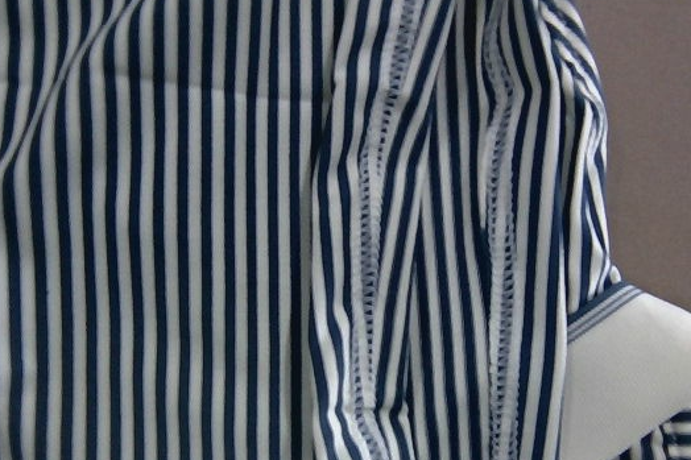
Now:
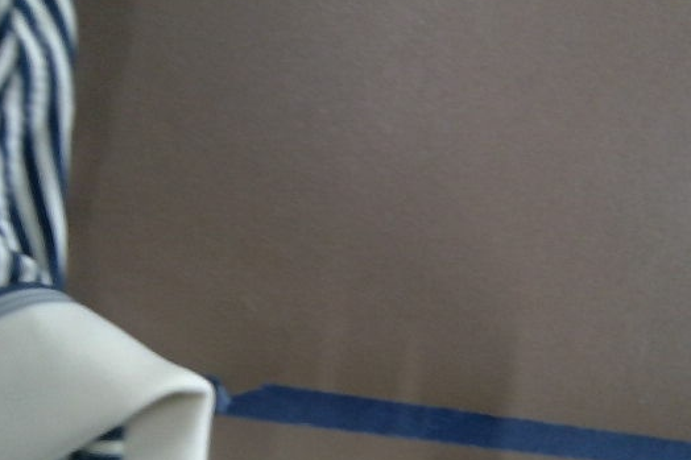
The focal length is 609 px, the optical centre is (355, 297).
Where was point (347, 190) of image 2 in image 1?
out of view
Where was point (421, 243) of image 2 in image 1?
out of view
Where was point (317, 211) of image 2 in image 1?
out of view
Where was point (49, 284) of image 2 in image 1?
[619, 285]
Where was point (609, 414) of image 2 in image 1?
out of view
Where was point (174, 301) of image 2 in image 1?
[685, 291]
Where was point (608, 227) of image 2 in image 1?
out of view
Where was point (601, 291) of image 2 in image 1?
out of view
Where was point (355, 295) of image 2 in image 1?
out of view
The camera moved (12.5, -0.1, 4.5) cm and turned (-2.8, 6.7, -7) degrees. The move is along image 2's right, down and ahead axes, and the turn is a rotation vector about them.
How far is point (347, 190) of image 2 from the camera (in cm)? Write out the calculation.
Same point in image 1: out of view, so can't triangulate
Depth by eye ≈ 16.3 cm
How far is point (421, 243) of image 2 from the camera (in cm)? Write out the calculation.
Same point in image 1: out of view, so can't triangulate
Depth by eye ≈ 16.9 cm
